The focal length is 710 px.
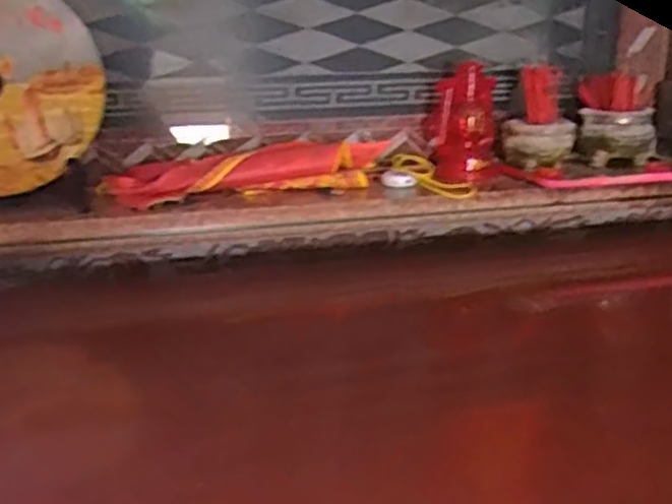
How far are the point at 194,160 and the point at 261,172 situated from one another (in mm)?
95

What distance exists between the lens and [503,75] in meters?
1.041

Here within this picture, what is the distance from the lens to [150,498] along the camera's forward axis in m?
1.092

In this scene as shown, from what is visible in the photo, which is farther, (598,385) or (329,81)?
(598,385)

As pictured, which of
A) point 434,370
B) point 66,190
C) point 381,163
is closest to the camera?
point 66,190

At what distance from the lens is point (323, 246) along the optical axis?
0.971m

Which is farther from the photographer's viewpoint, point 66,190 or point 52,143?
point 66,190

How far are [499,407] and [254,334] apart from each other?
0.454 meters

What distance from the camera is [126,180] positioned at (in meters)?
0.883

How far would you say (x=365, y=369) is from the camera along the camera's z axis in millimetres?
1114

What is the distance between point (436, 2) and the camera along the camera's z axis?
101.1cm

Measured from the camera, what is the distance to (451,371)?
1146 millimetres

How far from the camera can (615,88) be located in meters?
1.003

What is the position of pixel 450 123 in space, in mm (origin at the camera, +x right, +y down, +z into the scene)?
(158, -177, 974)

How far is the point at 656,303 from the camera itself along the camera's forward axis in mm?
1126

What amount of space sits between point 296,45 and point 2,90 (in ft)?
1.232

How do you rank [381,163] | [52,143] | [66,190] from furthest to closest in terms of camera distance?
[381,163]
[66,190]
[52,143]

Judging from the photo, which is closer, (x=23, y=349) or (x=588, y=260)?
(x=23, y=349)

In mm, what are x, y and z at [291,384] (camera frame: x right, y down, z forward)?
(-69, 204, 1090)

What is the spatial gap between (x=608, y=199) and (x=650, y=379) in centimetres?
37.6

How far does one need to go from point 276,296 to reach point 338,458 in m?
0.344

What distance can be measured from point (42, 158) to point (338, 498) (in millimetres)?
728

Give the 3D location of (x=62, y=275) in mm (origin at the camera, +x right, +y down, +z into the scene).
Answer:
(-354, 31, 919)
